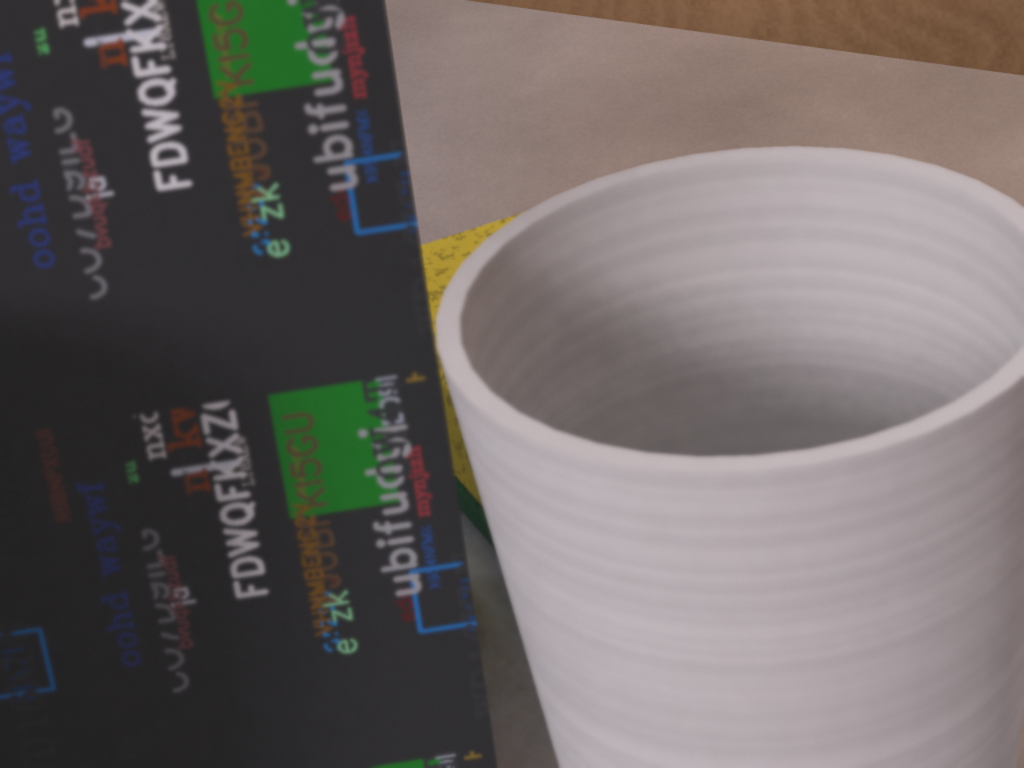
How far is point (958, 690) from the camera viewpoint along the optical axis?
1.299 feet

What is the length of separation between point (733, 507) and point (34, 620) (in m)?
0.115

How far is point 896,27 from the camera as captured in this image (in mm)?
856

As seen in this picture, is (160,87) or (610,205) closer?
(160,87)

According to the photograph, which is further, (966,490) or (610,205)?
(610,205)

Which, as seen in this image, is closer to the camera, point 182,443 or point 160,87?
point 160,87

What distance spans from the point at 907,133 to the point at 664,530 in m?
0.282

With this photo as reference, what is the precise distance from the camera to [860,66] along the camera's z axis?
2.188ft

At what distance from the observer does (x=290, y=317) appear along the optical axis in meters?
0.417

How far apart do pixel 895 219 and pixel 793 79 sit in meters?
0.245

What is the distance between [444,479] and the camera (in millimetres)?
432

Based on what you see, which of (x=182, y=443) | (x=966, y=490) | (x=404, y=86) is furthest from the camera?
(x=404, y=86)

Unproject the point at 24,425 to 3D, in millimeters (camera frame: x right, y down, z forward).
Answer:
(-64, 5, 421)

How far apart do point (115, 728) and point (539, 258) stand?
0.091m

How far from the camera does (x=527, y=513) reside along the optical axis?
386 mm

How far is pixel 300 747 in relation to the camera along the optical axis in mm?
452

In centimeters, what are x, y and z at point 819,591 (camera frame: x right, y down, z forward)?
(3.6, 2.4, 37.6)

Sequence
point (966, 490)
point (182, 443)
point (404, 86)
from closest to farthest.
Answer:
point (966, 490), point (182, 443), point (404, 86)

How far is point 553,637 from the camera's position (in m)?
0.399

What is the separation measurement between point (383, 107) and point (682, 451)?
7.3cm

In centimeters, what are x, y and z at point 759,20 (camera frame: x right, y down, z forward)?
(6.8, -10.0, 87.7)

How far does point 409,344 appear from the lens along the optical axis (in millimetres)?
421

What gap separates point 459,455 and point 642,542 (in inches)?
6.23
